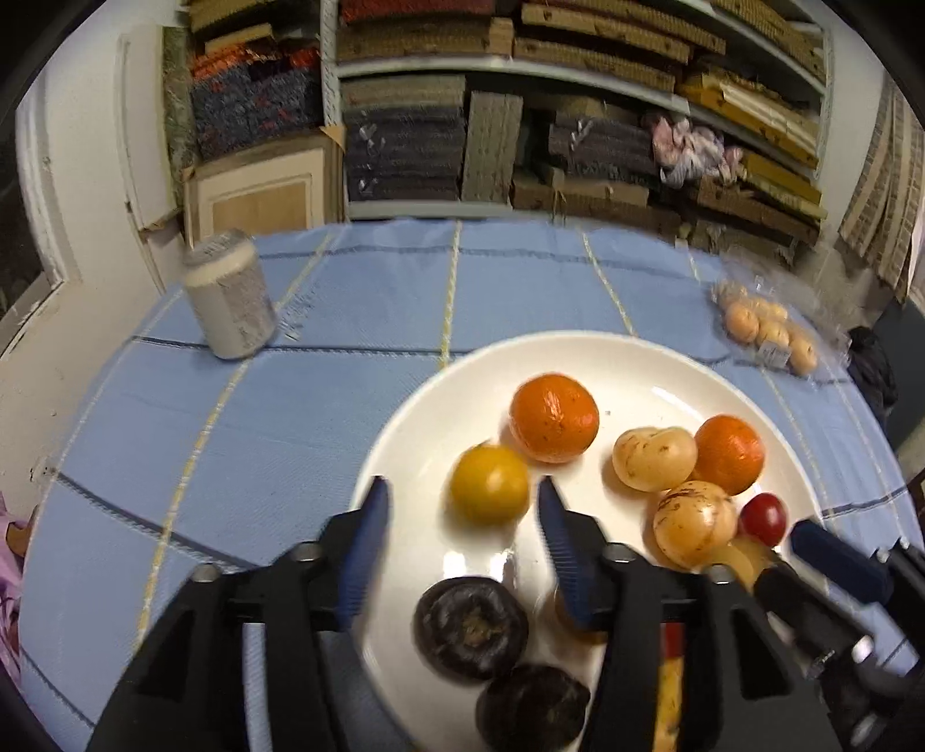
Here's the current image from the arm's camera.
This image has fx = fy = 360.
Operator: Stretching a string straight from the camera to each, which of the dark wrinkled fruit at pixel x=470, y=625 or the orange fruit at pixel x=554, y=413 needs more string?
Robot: The orange fruit.
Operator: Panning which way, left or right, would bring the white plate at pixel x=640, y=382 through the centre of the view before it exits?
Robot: Right.
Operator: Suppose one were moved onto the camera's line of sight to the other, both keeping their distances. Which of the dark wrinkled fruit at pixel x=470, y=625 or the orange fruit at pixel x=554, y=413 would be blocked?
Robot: The orange fruit.
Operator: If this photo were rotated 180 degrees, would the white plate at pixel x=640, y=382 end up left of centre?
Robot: Yes.
